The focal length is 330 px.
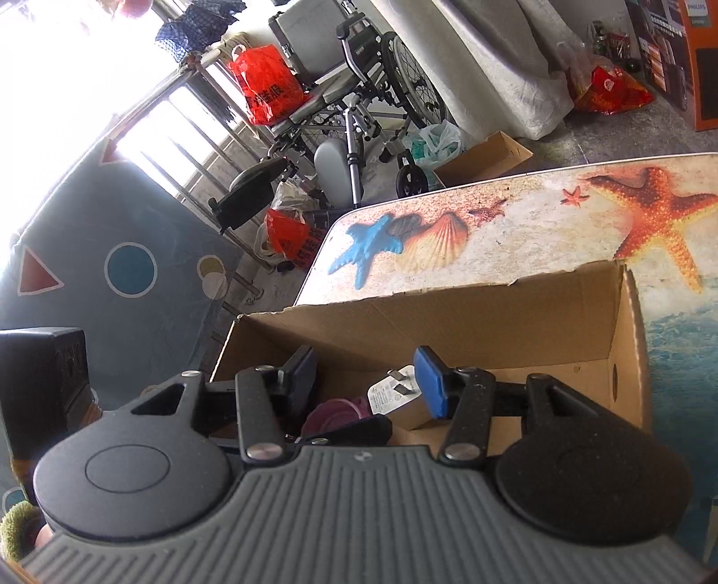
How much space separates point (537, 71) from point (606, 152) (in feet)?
1.154

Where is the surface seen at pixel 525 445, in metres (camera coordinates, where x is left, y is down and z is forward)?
(-0.032, 0.033, 0.054)

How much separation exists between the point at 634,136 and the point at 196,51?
5.839ft

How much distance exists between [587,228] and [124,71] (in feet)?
7.015

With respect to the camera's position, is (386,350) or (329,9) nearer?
(386,350)

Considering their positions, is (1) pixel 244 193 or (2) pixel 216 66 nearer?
(1) pixel 244 193

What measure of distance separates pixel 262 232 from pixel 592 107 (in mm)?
1527

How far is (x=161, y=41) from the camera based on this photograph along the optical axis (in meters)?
0.954

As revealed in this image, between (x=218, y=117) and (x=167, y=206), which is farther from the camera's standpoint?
(x=218, y=117)

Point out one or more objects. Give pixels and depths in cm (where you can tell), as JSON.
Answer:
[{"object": "black box", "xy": [45, 373]}, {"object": "charger", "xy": [388, 393], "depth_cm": 23.9}]

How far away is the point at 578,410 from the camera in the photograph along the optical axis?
67mm

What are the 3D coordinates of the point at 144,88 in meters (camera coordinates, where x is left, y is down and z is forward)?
(1.221, -1.033, 1.353)

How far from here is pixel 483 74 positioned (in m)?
0.938

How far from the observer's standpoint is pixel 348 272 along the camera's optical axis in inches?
17.65

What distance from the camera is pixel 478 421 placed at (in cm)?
6.6

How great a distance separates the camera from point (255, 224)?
5.418 feet

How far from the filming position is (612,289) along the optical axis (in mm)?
142

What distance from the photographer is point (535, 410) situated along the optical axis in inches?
2.64
